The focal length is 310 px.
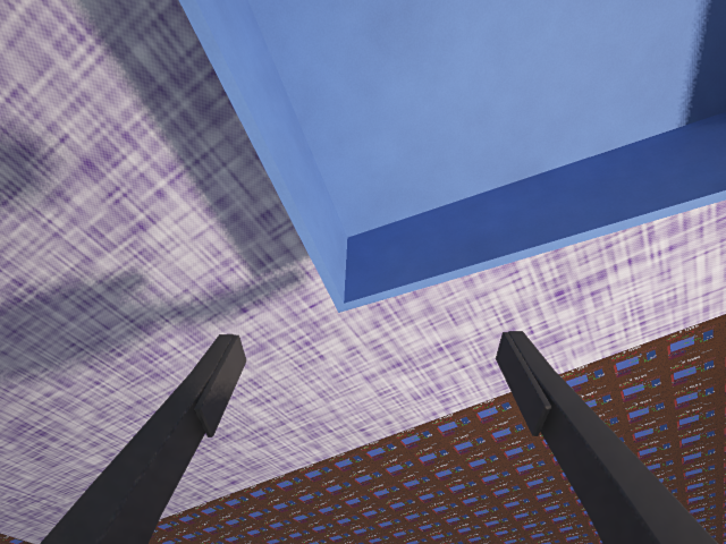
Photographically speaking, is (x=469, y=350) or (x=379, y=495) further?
(x=379, y=495)

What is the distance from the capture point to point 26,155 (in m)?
0.194

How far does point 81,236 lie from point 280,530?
251.3cm

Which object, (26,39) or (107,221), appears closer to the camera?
(26,39)

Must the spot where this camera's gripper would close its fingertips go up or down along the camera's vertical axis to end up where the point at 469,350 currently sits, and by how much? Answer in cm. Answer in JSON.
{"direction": "down", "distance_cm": 4.6}

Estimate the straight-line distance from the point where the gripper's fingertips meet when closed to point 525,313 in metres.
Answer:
0.207

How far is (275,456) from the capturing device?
1.264ft

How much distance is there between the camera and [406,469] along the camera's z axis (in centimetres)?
163.2

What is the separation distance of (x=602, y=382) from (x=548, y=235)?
1.539 meters

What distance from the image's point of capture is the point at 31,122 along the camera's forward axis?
0.185 m

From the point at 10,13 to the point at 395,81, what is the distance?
202 millimetres

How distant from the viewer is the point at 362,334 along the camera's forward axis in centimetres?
28.0

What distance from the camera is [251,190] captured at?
0.685 ft

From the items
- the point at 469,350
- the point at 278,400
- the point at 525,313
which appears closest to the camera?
the point at 525,313

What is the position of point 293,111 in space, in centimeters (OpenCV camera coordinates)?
(-4.0, -9.3, 17.8)

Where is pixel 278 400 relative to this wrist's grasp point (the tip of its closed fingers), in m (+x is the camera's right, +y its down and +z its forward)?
(-0.093, 0.108, 0.208)

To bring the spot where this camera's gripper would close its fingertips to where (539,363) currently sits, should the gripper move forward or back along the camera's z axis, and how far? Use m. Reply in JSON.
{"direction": "back", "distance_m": 0.018}

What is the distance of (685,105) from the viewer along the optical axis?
18.4cm

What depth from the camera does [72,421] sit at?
339 millimetres

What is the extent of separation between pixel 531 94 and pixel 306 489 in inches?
81.68

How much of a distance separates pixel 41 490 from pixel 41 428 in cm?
16.1

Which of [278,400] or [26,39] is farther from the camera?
[278,400]

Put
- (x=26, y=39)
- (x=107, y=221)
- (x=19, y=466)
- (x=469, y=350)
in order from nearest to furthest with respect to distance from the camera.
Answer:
(x=26, y=39), (x=107, y=221), (x=469, y=350), (x=19, y=466)

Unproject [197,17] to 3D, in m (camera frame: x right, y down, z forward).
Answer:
(-0.052, -0.081, 0.097)

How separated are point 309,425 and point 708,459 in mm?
2440

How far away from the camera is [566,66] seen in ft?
0.565

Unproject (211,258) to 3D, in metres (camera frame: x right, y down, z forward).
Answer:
(-0.116, -0.010, 0.236)
